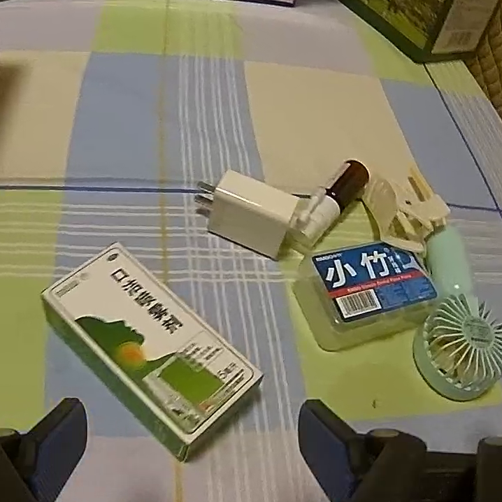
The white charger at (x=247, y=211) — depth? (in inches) 12.6in.
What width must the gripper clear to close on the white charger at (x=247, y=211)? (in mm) Somewhere near 43mm.
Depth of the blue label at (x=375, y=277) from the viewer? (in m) It's about 0.305m away.
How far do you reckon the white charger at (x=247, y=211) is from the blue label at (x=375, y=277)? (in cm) Approximately 8.9cm.
